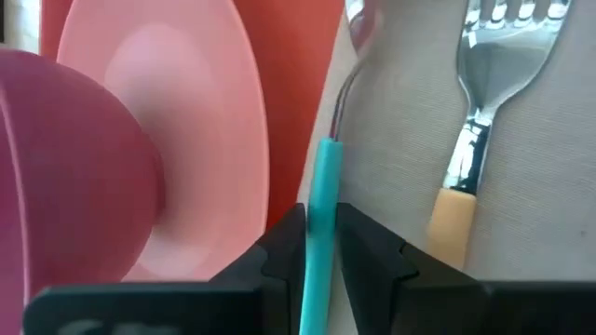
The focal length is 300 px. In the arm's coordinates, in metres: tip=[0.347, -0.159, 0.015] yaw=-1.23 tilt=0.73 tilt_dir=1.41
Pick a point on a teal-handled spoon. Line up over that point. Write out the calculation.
Teal-handled spoon: pixel (328, 158)
Going straight down, the gripper lands at: (326, 217)
Gap right in the image ~ 0.002 m
Gap up in the image ~ 0.021 m
Image right, in the arm's axes = (cos(yaw), sin(yaw)) = (cos(-1.23), sin(-1.23)) = (0.334, -0.942)
Image up, in the arm's axes = (-sin(yaw), cos(yaw)) = (0.942, 0.334)
Move = gap right * image right + gap up * image up = 0.002 * (0.334, -0.942) + 0.021 * (0.942, 0.334) = (0.020, 0.005) m
Target = tip + move = (0.347, -0.159) + (0.020, 0.005) = (0.367, -0.154) m
Distance to move = sqrt(0.020**2 + 0.005**2) = 0.021 m
Lined up already (within 0.02 m)? 0.021 >= 0.02, so no
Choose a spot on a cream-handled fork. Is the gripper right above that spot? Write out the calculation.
Cream-handled fork: pixel (473, 140)
Going straight down, the gripper lands at: (326, 217)
Gap right in the image ~ 0.044 m
Gap up in the image ~ 0.027 m
Image right, in the arm's axes = (cos(yaw), sin(yaw)) = (cos(-1.23), sin(-1.23)) = (0.334, -0.942)
Image up, in the arm's axes = (-sin(yaw), cos(yaw)) = (0.942, 0.334)
Move = gap right * image right + gap up * image up = 0.044 * (0.334, -0.942) + 0.027 * (0.942, 0.334) = (0.040, -0.032) m
Target = tip + move = (0.347, -0.159) + (0.040, -0.032) = (0.387, -0.191) m
Distance to move = sqrt(0.040**2 + (-0.032)**2) = 0.051 m
Lined up (within 0.02 m)? 0.051 >= 0.02, so no
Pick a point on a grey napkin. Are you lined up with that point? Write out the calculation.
Grey napkin: pixel (540, 242)
Going straight down, the gripper lands at: (326, 217)
Gap right in the image ~ 0.060 m
Gap up in the image ~ 0.000 m
Image right, in the arm's axes = (cos(yaw), sin(yaw)) = (cos(-1.23), sin(-1.23)) = (0.334, -0.942)
Image up, in the arm's axes = (-sin(yaw), cos(yaw)) = (0.942, 0.334)
Move = gap right * image right + gap up * image up = 0.060 * (0.334, -0.942) + 0.000 * (0.942, 0.334) = (0.020, -0.057) m
Target = tip + move = (0.347, -0.159) + (0.020, -0.057) = (0.367, -0.216) m
Distance to move = sqrt(0.020**2 + (-0.057)**2) = 0.060 m
Lined up (within 0.02 m)? 0.060 >= 0.02, so no
